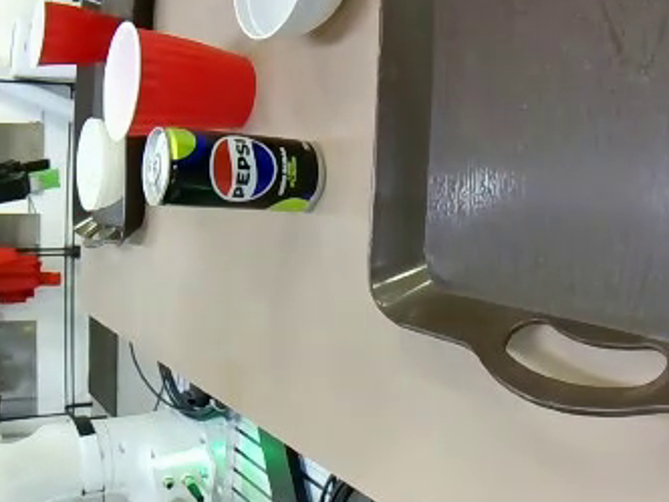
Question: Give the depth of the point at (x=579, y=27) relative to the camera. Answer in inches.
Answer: approx. 12.3 inches

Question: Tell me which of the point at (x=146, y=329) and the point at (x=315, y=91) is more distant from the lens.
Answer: the point at (x=146, y=329)

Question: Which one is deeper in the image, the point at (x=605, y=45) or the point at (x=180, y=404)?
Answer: the point at (x=180, y=404)

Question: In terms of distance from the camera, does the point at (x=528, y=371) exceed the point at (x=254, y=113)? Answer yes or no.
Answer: no

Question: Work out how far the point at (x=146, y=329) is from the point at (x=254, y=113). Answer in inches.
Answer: approx. 13.7 inches

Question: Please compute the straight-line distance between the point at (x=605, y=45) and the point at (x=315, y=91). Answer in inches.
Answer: approx. 10.1 inches

